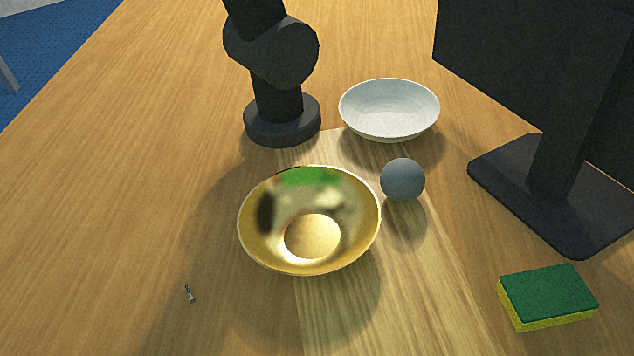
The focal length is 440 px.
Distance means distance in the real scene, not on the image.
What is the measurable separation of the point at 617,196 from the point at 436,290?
316 mm

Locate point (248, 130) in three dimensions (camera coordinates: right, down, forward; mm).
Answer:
(-120, -84, 772)

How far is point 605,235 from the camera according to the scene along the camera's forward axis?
57.7cm

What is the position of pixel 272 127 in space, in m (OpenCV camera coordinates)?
(-0.076, -0.086, 0.756)

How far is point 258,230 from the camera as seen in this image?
0.62 meters

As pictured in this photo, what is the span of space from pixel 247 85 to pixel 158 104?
0.595ft

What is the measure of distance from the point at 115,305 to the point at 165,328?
0.08 meters

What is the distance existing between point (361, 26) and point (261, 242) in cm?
68.7

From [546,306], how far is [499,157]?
10.82 inches

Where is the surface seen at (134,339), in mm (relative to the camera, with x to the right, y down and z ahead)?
(-219, 194, 541)

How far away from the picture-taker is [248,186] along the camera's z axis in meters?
0.71

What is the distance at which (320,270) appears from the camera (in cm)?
57.1

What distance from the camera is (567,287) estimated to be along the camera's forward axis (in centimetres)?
50.7

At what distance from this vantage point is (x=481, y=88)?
2.290 feet

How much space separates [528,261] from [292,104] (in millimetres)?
434

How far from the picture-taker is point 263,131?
29.57 inches

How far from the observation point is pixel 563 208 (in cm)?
61.5

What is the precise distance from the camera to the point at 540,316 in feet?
1.59
